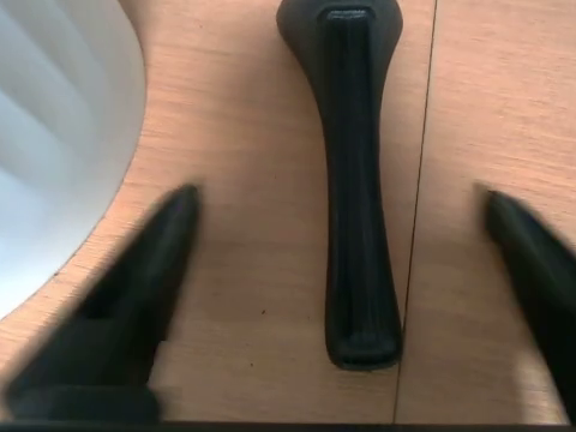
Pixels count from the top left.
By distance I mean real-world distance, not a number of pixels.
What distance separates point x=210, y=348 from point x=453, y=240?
0.082m
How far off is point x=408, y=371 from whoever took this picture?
0.109m
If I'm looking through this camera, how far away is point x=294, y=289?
0.121m
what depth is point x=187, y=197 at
0.124m
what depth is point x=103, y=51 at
0.125m
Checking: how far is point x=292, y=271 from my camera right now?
0.122m
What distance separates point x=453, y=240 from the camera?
0.122m
